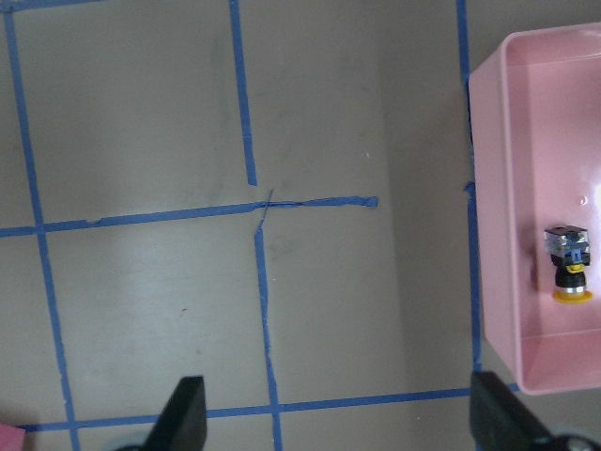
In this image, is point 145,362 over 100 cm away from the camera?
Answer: No.
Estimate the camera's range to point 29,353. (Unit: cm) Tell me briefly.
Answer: I'd estimate 50.9 cm.
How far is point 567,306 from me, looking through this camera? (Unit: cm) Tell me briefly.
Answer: Close to 48.6 cm.
